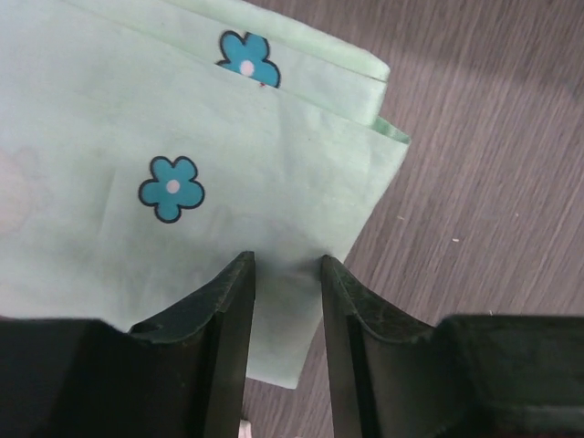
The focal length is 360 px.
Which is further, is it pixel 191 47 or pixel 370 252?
pixel 370 252

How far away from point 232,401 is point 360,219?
0.296 ft

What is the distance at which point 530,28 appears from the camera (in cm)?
13.1

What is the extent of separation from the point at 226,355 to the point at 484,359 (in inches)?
2.23

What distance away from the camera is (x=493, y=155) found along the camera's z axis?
144 millimetres

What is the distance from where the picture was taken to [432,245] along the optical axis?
0.155 m

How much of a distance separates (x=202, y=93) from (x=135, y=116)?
27 millimetres

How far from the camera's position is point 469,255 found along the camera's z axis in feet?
0.514

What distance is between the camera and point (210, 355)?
62mm

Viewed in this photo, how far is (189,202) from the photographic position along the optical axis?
5.68 inches

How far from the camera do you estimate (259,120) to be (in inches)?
5.34

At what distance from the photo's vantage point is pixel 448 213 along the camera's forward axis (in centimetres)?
15.1

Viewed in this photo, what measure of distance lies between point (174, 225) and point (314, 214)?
0.058 m

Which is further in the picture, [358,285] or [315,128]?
[315,128]

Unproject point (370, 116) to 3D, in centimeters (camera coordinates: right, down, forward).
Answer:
(3.0, -4.1, 13.9)

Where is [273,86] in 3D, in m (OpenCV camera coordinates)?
(-0.007, -0.050, 0.132)
